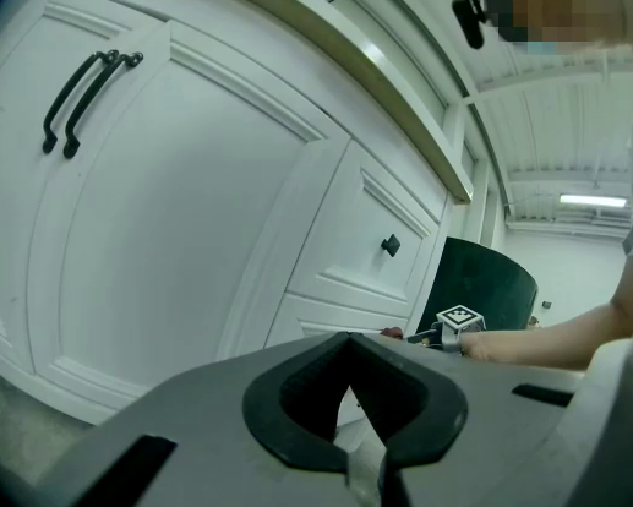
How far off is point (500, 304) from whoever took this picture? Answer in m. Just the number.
0.402
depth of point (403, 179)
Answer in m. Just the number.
0.283
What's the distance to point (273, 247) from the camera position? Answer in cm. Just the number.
20.4
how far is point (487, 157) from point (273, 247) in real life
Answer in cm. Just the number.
314.1
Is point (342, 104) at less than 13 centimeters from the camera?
nope
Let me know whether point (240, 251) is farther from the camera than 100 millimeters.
yep
